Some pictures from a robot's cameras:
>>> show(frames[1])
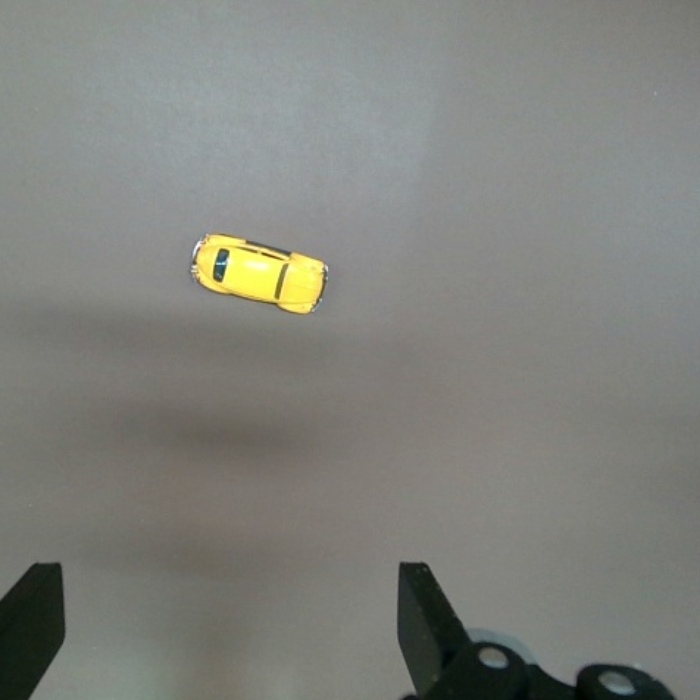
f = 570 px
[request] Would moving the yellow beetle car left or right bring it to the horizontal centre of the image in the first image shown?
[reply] right
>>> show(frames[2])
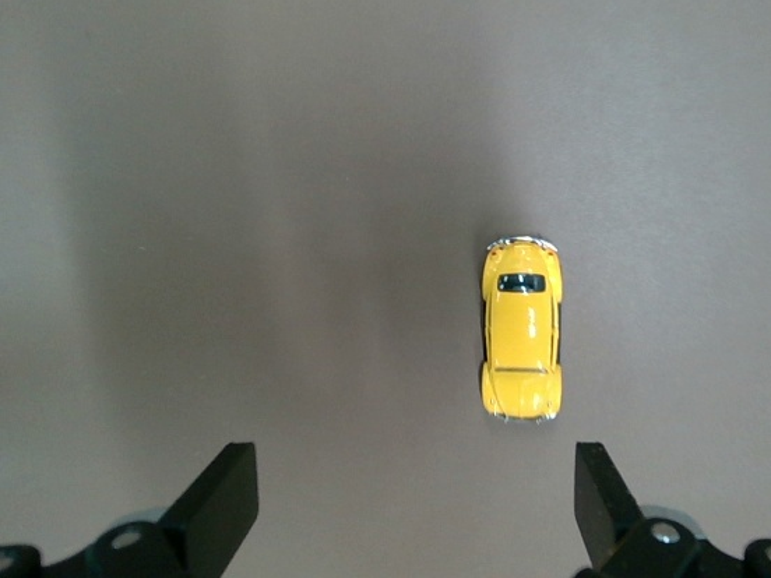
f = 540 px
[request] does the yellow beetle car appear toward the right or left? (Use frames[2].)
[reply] right
